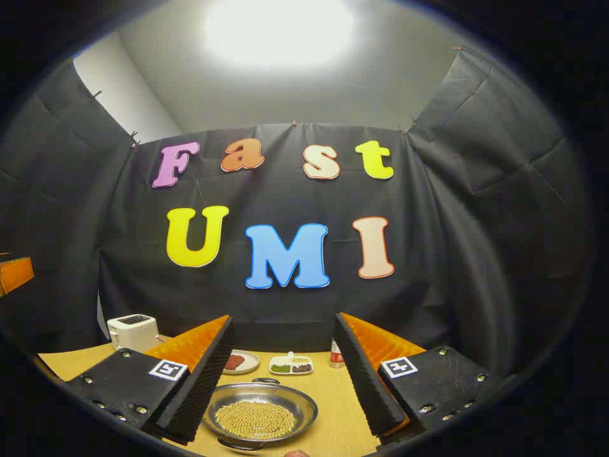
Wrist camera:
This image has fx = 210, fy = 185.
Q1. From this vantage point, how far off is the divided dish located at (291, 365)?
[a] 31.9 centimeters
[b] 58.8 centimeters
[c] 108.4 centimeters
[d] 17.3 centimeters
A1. [b]

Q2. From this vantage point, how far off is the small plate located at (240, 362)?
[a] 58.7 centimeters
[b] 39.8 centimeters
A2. [a]

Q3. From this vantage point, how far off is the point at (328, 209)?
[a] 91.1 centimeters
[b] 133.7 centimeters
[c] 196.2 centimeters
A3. [a]

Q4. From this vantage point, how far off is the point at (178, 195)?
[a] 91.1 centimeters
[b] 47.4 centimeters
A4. [a]

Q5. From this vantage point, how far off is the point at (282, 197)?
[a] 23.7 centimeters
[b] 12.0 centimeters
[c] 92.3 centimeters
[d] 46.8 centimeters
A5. [c]

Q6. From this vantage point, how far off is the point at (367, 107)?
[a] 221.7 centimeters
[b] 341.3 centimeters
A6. [a]

